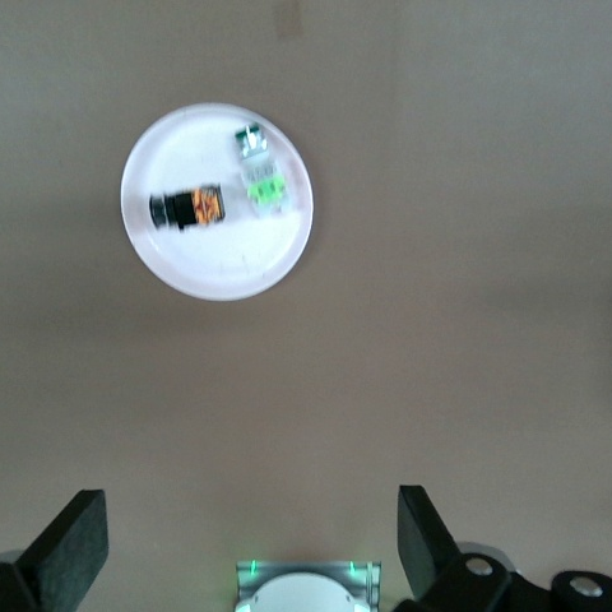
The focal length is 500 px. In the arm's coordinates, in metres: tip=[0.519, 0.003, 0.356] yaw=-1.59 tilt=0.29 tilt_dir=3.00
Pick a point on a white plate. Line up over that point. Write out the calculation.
White plate: at (233, 258)
Where the gripper would land: (288, 240)
Gap right in the image ≈ -0.056 m
Gap up in the image ≈ -0.018 m
Image right, in the arm's axes = (cos(yaw), sin(yaw)) = (cos(-1.59), sin(-1.59)) = (-0.019, -1.000)
Image up, in the arm's axes = (-sin(yaw), cos(yaw)) = (1.000, -0.019)
Move = gap right × image right + gap up × image up = -0.056 × (-0.019, -1.000) + (-0.018) × (1.000, -0.019) = (-0.017, 0.056) m
Target = tip + move = (0.519, 0.003) + (-0.017, 0.056) = (0.502, 0.059) m
Distance to move = √((-0.017)² + 0.056²) = 0.059 m
Lined up before the move (within 0.02 m)? 0.059 ≥ 0.02, so no
